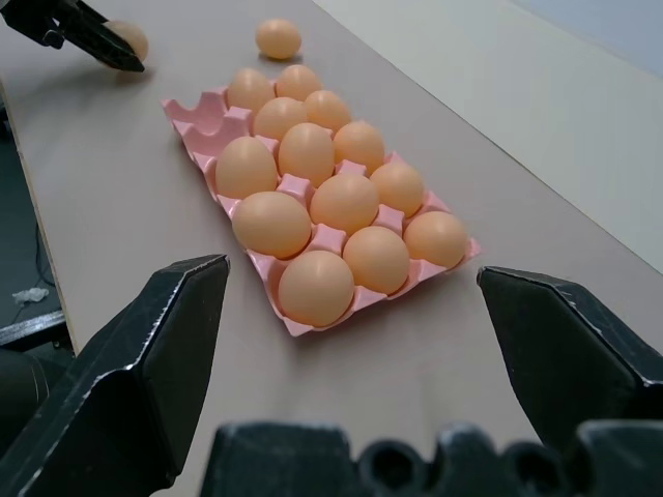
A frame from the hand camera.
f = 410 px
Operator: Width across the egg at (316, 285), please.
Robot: Probably around 4 centimeters.
